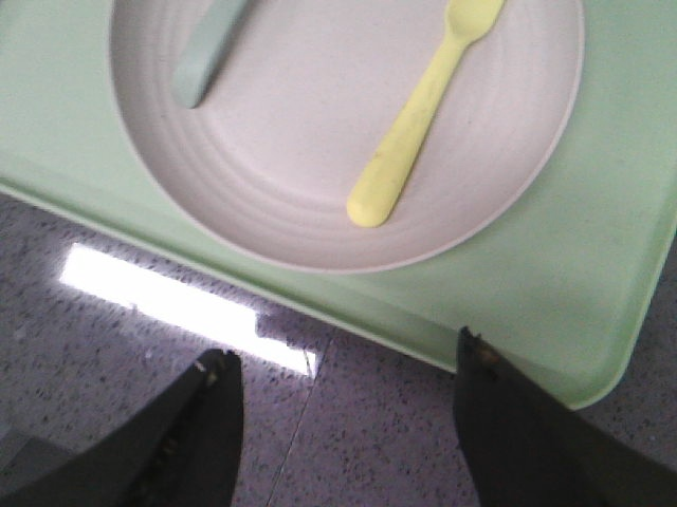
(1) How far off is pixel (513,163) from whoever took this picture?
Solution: 254 millimeters
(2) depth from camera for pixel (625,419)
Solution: 270 millimeters
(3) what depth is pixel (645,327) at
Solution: 271 millimeters
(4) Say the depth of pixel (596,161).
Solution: 272 millimeters
